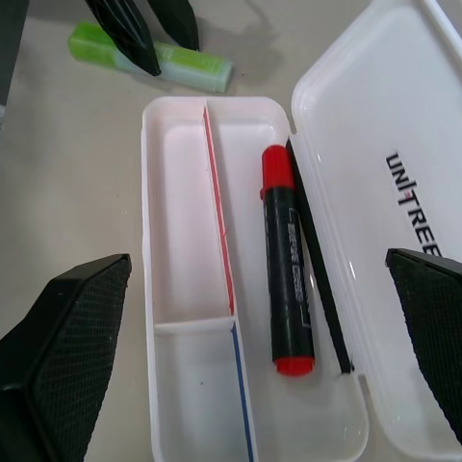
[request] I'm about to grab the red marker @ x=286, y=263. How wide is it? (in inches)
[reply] 0.7 inches
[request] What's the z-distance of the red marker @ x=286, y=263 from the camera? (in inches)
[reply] 7.5 inches
